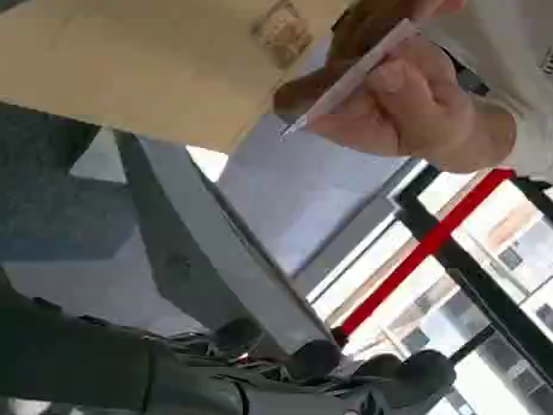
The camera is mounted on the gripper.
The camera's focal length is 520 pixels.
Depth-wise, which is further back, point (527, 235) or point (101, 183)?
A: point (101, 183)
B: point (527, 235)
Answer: B
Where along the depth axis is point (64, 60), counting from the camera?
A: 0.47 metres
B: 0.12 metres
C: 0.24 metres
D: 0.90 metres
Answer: A
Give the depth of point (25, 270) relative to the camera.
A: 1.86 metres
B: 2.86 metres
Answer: A
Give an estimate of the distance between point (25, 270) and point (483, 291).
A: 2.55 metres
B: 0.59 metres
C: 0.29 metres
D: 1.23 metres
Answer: A
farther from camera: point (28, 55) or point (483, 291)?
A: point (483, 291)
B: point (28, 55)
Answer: A
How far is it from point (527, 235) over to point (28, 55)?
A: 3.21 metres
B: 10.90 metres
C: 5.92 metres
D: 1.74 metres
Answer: A
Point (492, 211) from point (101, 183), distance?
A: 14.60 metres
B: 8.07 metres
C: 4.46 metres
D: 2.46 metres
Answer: D
